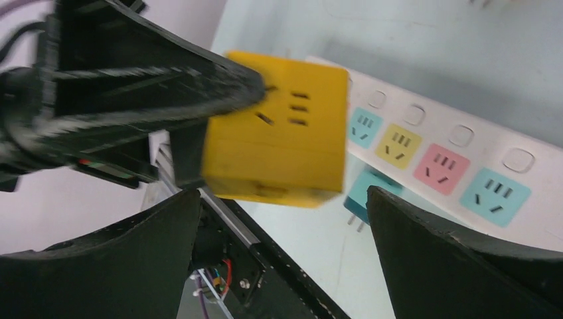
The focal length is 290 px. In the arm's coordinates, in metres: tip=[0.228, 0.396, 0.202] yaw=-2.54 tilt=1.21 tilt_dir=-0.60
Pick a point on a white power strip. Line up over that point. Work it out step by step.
White power strip: at (483, 171)
Spot straight below the gripper: (282, 193)
Offset right in the image ≈ 0.065 m
Offset up in the image ≈ 0.021 m
Image right, in the arm's axes = (cos(yaw), sin(yaw)) = (cos(-2.54), sin(-2.54)) = (-0.824, -0.566)
Image up, in the arm's axes = (-sin(yaw), cos(yaw)) = (0.566, -0.824)
Move = offset right × image right + offset up × image up = 0.065 × (-0.824, -0.566) + 0.021 × (0.566, -0.824) = (-0.042, -0.054) m
Target = tip + move = (0.228, 0.396) + (-0.042, -0.054) = (0.186, 0.342) m
Distance to move = √((-0.042)² + (-0.054)²) = 0.068 m
Lined up already (within 0.02 m)? 0.068 ≥ 0.02, so no
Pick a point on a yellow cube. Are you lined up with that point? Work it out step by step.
Yellow cube: at (274, 151)
Spot straight below the gripper: (282, 193)
Offset right in the image ≈ 0.023 m, ignoring height (the point only appears left of the landing spot because of the viewpoint)
Offset up in the image ≈ 0.014 m
Image right, in the arm's axes = (cos(yaw), sin(yaw)) = (cos(-2.54), sin(-2.54)) = (-0.824, -0.566)
Image up, in the arm's axes = (-sin(yaw), cos(yaw)) = (0.566, -0.824)
Move = offset right × image right + offset up × image up = 0.023 × (-0.824, -0.566) + 0.014 × (0.566, -0.824) = (-0.011, -0.025) m
Target = tip + move = (0.228, 0.396) + (-0.011, -0.025) = (0.217, 0.371) m
Distance to move = √((-0.011)² + (-0.025)²) = 0.027 m
Lined up (within 0.02 m)? 0.027 ≥ 0.02, so no
